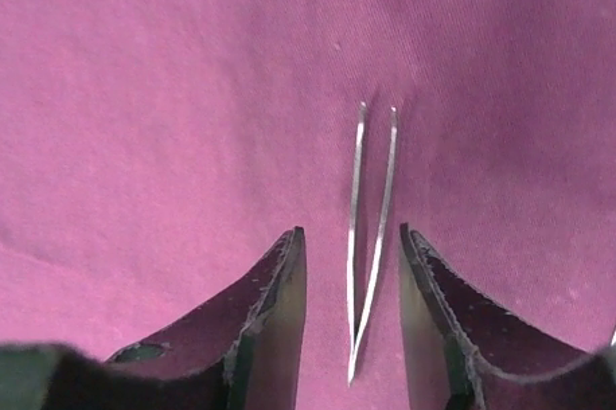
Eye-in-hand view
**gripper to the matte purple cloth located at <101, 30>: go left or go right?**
left

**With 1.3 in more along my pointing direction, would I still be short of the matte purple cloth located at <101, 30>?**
yes

